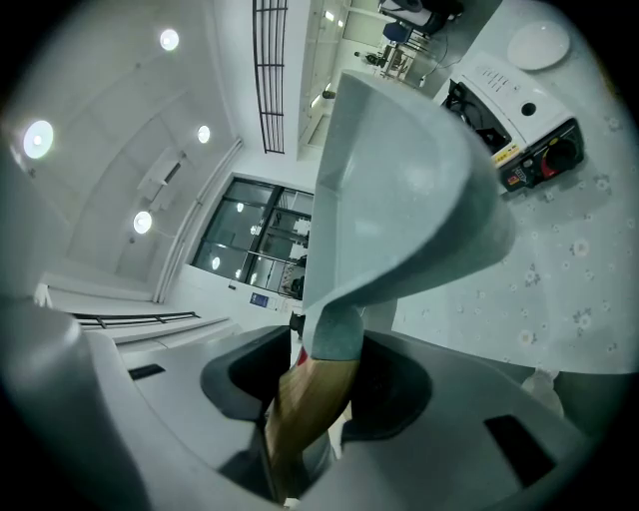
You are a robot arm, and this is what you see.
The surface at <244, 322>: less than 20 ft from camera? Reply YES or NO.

YES

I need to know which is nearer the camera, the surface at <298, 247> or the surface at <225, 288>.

the surface at <225, 288>

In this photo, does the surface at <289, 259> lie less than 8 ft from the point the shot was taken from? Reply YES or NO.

NO

